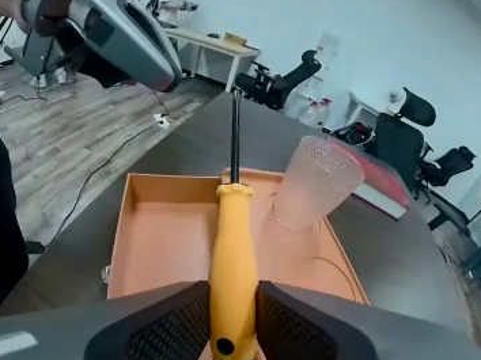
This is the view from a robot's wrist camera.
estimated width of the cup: 66 mm
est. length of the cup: 116 mm
